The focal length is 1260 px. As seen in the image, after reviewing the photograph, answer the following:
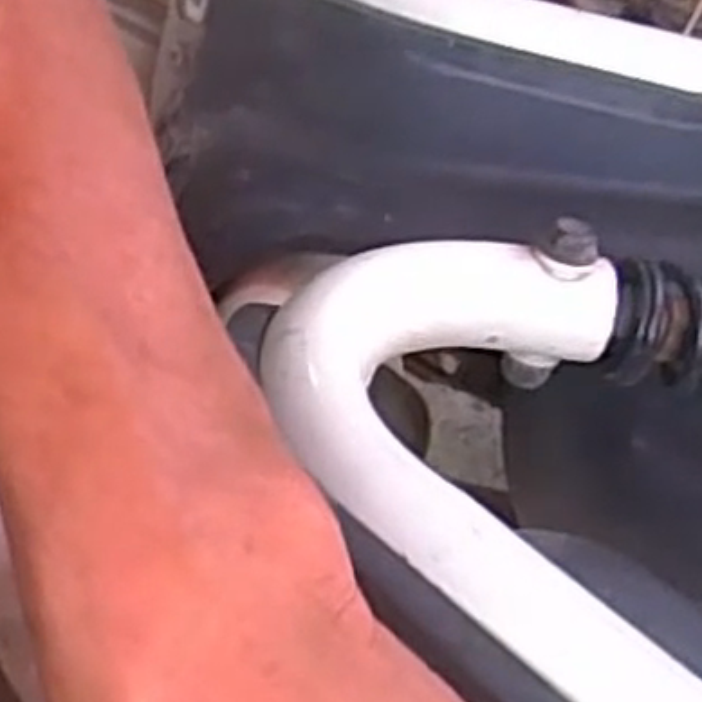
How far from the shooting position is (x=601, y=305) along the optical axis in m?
0.402

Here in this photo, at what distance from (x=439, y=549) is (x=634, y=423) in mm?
174

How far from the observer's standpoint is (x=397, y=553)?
283 mm

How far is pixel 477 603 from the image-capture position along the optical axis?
0.278 metres

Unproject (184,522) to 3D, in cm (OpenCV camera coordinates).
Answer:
(-2.8, 2.9, 21.2)

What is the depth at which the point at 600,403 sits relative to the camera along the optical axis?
1.455 ft

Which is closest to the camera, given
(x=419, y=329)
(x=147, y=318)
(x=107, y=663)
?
(x=107, y=663)

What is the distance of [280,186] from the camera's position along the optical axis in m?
0.467

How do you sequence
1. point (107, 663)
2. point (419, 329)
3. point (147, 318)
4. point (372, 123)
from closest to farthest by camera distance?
point (107, 663) → point (147, 318) → point (419, 329) → point (372, 123)

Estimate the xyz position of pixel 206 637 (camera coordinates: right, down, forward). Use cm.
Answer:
(-2.4, 4.7, 20.9)

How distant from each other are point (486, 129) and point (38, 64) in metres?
0.269

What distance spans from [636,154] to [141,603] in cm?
32.9

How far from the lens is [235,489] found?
0.723 feet

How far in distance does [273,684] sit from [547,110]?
0.315 m

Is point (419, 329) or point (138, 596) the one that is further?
point (419, 329)

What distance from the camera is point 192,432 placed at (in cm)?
22.2

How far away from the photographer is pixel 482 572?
0.282 meters

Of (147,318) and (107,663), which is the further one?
(147,318)

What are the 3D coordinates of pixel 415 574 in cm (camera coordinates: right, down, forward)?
(1.4, 4.8, 27.8)

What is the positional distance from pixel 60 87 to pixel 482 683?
0.144 metres

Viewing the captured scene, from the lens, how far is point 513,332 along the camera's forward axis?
396 mm

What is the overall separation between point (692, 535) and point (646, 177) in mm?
149
